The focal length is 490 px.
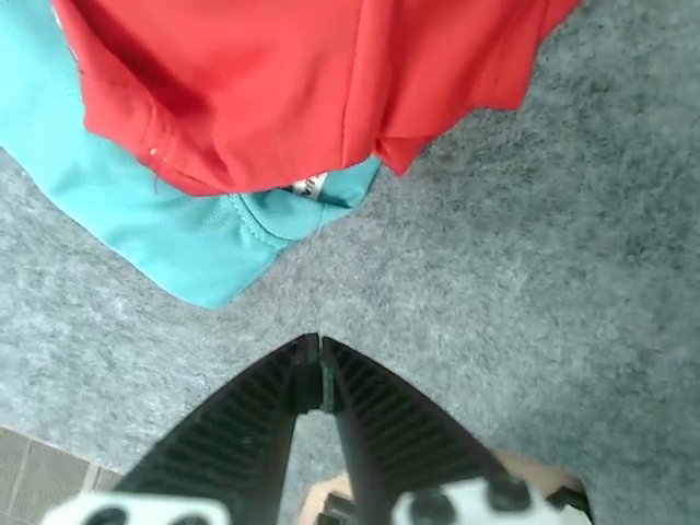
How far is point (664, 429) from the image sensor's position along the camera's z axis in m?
0.218

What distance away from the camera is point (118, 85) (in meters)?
0.113

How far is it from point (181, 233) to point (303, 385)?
8.4 cm

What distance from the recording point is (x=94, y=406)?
0.228m

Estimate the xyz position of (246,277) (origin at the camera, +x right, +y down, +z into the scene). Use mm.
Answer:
(-39, 5, 188)

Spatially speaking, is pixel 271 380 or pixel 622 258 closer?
pixel 271 380

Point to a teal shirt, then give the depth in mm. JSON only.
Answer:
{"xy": [164, 229], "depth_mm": 173}

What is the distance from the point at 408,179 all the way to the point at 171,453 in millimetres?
135

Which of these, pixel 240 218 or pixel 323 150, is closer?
pixel 323 150

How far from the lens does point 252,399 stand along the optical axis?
4.07 inches

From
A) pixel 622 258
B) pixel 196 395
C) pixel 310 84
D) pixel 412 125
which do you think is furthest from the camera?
pixel 196 395

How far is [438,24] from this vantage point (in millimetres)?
137

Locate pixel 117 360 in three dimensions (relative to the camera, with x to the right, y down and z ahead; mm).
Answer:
(-103, 43, 221)

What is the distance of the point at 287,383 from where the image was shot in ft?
0.357

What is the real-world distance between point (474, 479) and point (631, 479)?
19.1 cm

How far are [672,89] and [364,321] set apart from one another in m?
0.145

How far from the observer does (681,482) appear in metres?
0.226

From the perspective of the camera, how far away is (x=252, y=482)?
8.1 centimetres
